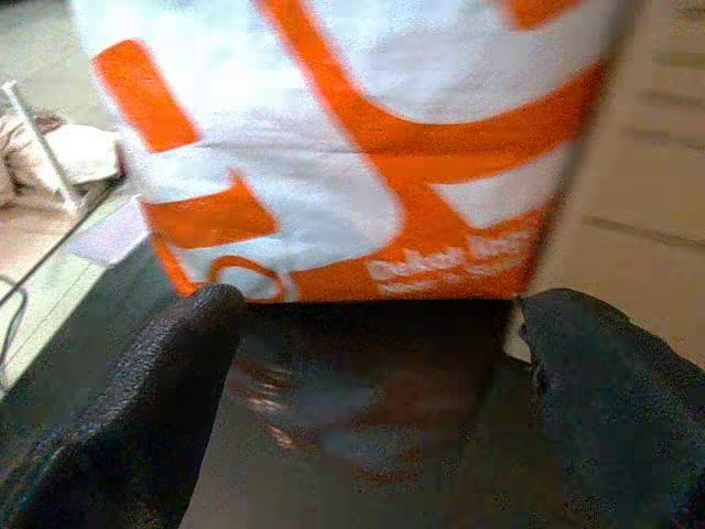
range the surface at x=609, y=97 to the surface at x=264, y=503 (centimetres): 25.1
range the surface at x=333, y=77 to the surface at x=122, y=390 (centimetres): 17.7
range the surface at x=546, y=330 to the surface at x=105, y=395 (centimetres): 8.0
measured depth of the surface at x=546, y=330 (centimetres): 9.2
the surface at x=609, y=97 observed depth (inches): 7.1
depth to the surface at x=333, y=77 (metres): 0.205
